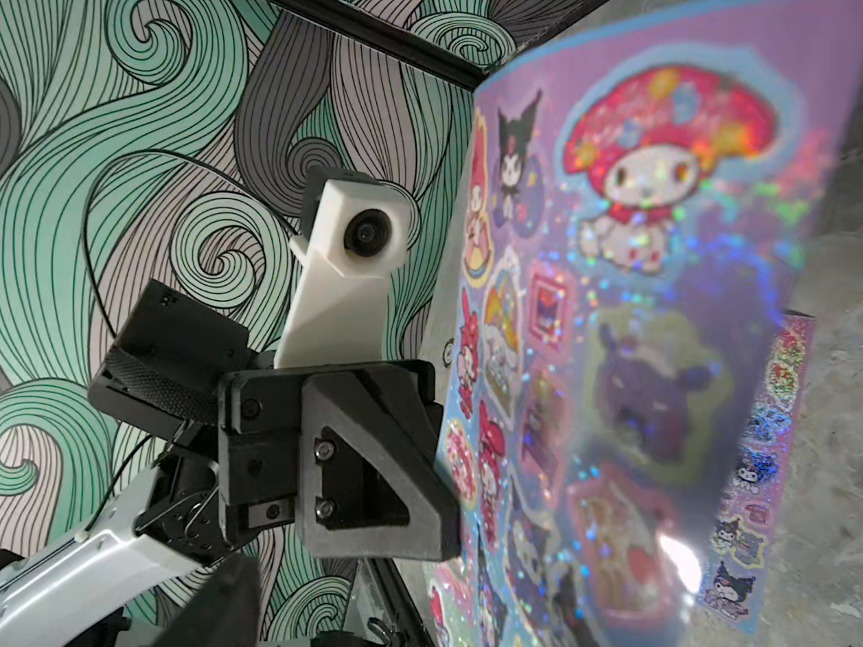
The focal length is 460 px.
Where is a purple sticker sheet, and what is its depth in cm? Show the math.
Position in the image: (752, 499)
Opposite edges: (725, 619), (788, 315)
Size in the image = sqrt((788 - 725)**2 + (619 - 315)**2) = 310 px
Actual size ~ 16.6 cm
Depth = focal length * actual size / size in the image = 460 * 16.6 / 310 = 24.6 cm
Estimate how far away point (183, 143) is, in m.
0.67
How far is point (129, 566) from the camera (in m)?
0.30
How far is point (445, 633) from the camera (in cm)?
13.9
